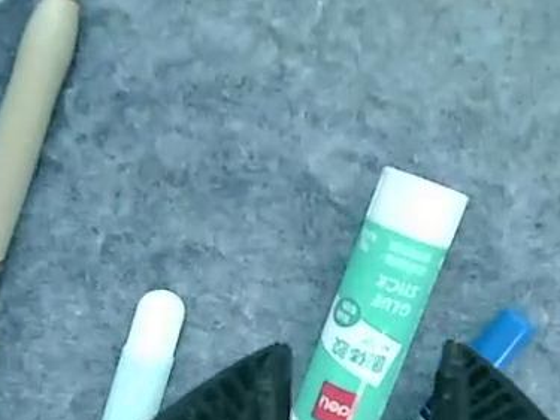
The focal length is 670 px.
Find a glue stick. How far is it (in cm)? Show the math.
Position in the image: (375, 313)
Edge pixels: (319, 337), (400, 368)
Apparent span = sqrt((400 - 319)^2 + (368 - 337)^2) = 87 px
Actual span: about 1.9 cm
Distance = focal length * actual span / apparent span = 670 * 1.9 / 87 = 14.6 cm
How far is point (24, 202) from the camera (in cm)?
16.4
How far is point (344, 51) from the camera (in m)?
0.16
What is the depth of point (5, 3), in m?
0.16
